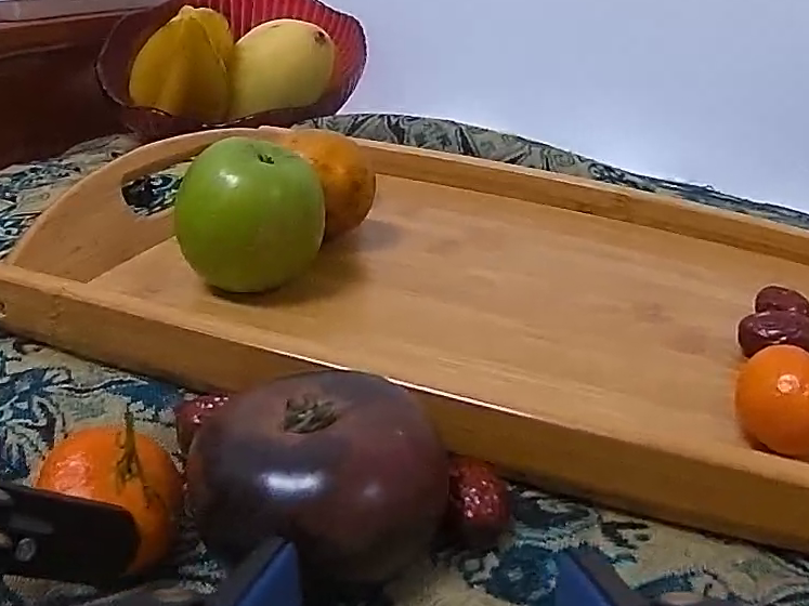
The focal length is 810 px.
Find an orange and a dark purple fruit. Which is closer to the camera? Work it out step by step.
Orange: pixel (341, 175), depth ≈ 33.9 cm
Dark purple fruit: pixel (321, 474), depth ≈ 18.2 cm
Compare the depths: 18.2 < 33.9
Closer: dark purple fruit
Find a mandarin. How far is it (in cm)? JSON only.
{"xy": [109, 481], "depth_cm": 19.2}
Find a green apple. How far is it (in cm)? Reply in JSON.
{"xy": [250, 213], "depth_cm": 28.6}
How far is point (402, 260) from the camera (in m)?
0.358
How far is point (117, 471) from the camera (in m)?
0.194
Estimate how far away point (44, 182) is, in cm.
48.9
